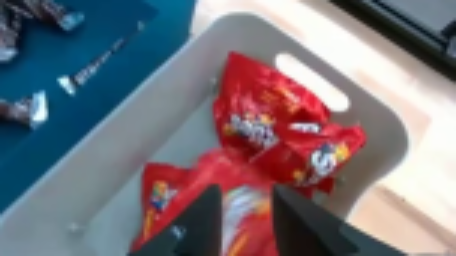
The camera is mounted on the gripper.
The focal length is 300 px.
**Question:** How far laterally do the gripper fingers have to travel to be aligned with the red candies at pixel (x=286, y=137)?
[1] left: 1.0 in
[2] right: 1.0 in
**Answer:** [2]

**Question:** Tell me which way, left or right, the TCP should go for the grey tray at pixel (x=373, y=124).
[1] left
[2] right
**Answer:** [2]

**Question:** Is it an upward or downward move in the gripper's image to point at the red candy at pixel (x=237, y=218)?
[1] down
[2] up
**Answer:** [1]

